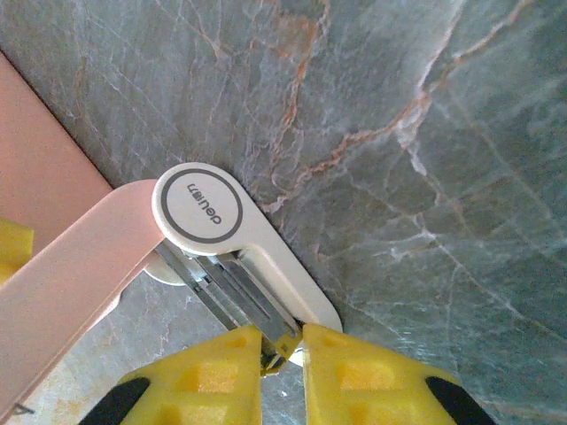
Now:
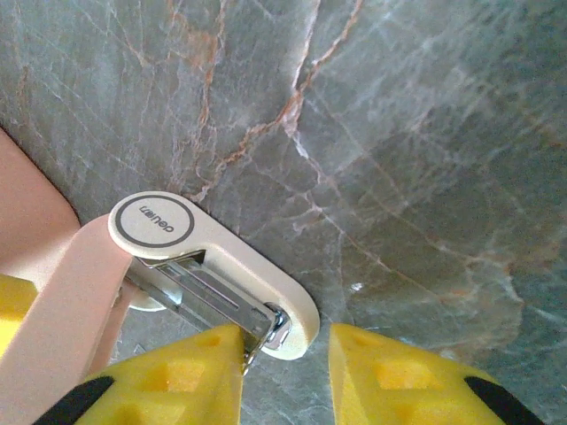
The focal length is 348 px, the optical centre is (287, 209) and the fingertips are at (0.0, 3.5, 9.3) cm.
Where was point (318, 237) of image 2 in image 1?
[424, 267]
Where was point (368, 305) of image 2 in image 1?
[483, 351]
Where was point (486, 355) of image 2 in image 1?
out of view
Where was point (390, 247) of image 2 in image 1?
[528, 291]
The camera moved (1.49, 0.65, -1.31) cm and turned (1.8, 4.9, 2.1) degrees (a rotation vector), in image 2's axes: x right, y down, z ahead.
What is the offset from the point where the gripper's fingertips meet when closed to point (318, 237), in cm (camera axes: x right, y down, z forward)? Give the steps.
In image 1: (424, 267)
Lens distortion: small
Without the rotation = (424, 267) rotated by (-1.8, -4.9, -2.1) degrees = (393, 272)
Disparity in x = 393 - 318 = 75 px
Pixels from centre = 393 - 287 = 106 px
Depth = (focal length · move right - pixels from centre · move ahead) / disparity = (348 · 1.49 - 106 · (-1.31)) / 75 = (518.52 - (-138.86)) / 75 = 657.38 / 75 = 8.8 cm
Right of the camera = (x - centre x) · depth / focal length = (318 - 287) · 8.8 / 348 = 0.8 cm
Down from the camera = (y - centre y) · depth / focal length = (237 - 209) · 8.8 / 348 = 0.7 cm
Offset = (right, down, depth) - fingertips = (0.8, 0.7, 8.8) - (0.0, 3.5, 9.3) = (0.8, -2.8, -0.5) cm
Would closing now pinch that exact spot? no
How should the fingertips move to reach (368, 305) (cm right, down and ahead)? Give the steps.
In image 1: (483, 351)
Lens distortion: small
Without the rotation = (483, 351) rotated by (-1.8, -4.9, -2.1) degrees = (453, 351)
Disparity in x = 453 - 368 = 85 px
Pixels from centre = 453 - 287 = 166 px
Depth = (focal length · move right - pixels from centre · move ahead) / disparity = (348 · 1.49 - 166 · (-1.31)) / 85 = (518.52 - (-217.46)) / 85 = 735.98 / 85 = 8.7 cm
Right of the camera = (x - centre x) · depth / focal length = (368 - 287) · 8.7 / 348 = 2.0 cm
Down from the camera = (y - centre y) · depth / focal length = (305 - 209) · 8.7 / 348 = 2.4 cm
Offset = (right, down, depth) - fingertips = (2.0, 2.4, 8.7) - (0.0, 3.5, 9.3) = (2.0, -1.1, -0.6) cm
Would closing now pinch that exact spot? maybe
